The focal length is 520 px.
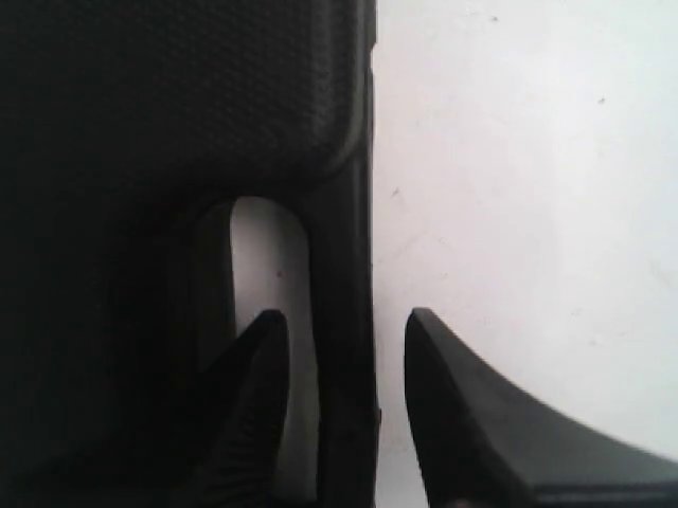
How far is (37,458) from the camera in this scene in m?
0.103

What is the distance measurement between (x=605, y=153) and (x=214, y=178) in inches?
4.23

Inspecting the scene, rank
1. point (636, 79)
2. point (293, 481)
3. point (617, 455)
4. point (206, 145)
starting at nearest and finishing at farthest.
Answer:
point (617, 455)
point (206, 145)
point (636, 79)
point (293, 481)

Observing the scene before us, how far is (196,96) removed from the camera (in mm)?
91

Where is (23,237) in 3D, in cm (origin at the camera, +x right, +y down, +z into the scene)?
(-5.7, 0.1, 9.6)

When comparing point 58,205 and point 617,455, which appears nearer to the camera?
point 617,455

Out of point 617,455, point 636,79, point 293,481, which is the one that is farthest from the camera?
point 293,481

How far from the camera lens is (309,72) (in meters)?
0.089

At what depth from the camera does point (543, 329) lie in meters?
0.152

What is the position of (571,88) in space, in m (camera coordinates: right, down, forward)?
(0.062, -0.038, 0.140)

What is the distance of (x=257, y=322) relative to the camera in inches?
4.28

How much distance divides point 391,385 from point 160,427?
3.89 inches

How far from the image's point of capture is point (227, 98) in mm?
90

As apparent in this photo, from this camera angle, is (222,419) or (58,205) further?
(58,205)

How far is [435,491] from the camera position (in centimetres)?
9.2

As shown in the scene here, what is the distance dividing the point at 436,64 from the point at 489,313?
0.072m

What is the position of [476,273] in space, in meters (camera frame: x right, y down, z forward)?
(0.040, 0.012, 0.151)

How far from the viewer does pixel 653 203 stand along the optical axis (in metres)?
0.144

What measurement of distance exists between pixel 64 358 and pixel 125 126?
0.045m

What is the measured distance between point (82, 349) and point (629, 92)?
0.474 feet

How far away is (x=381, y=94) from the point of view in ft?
0.470

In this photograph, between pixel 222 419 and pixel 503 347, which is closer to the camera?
pixel 222 419
